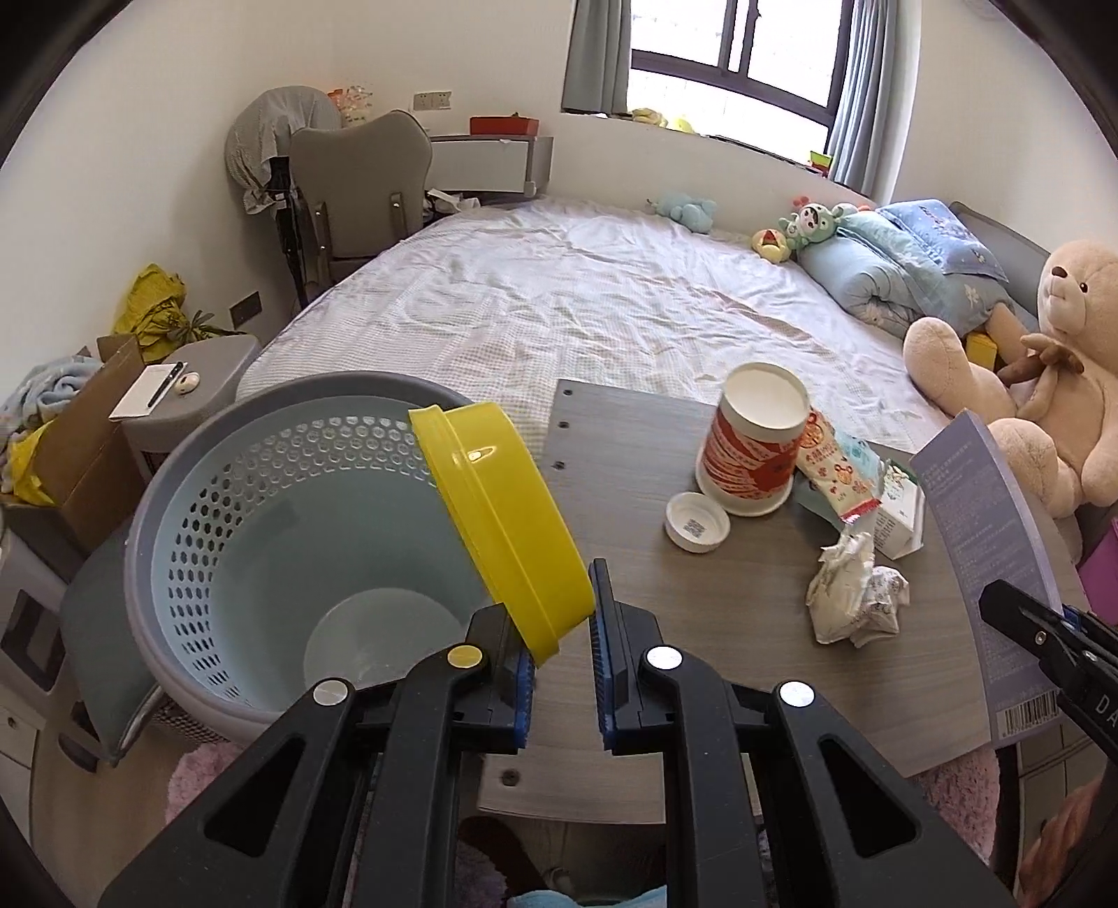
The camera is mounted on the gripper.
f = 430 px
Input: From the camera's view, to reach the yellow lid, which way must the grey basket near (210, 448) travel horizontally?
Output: right
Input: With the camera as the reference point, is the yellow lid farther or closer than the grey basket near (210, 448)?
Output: closer
